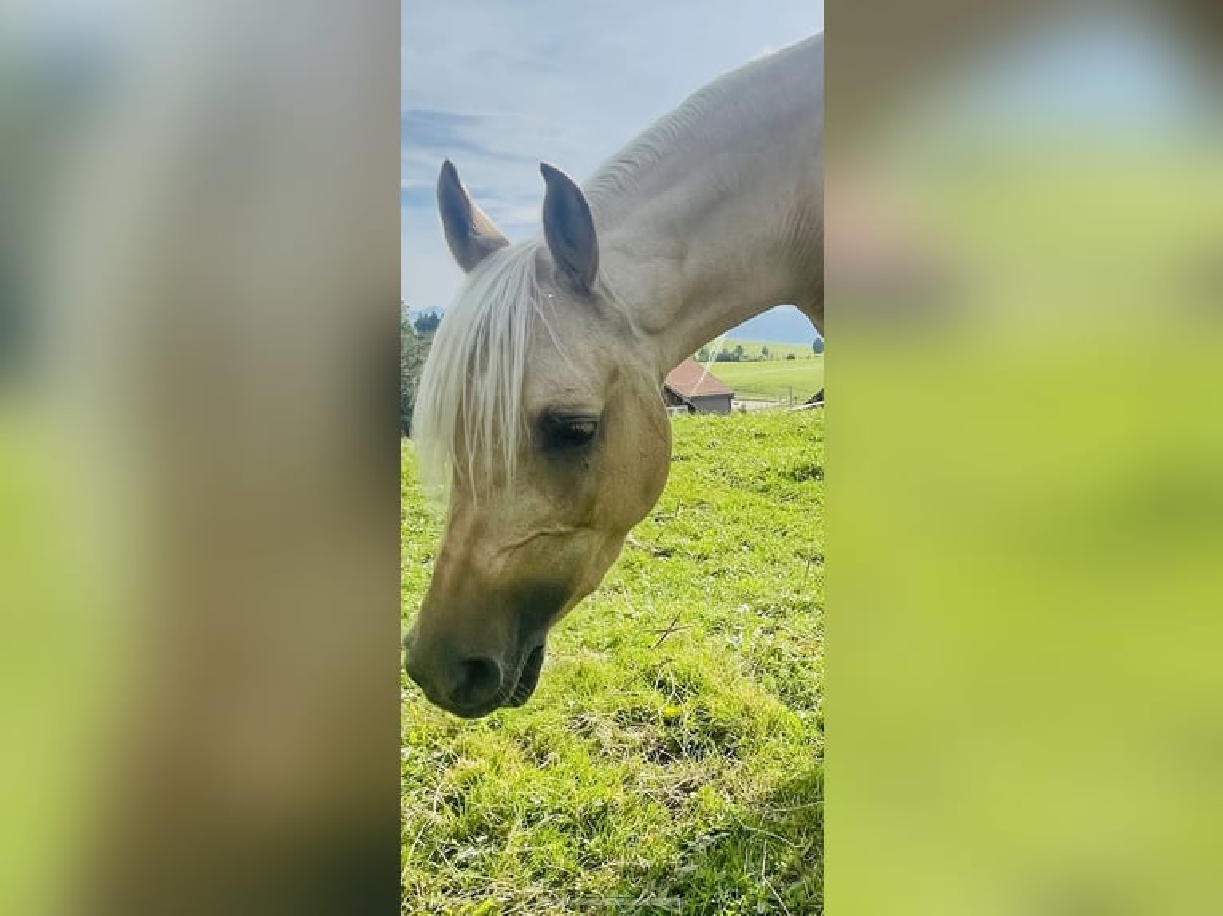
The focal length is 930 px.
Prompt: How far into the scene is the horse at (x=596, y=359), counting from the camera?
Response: 106.1 centimeters

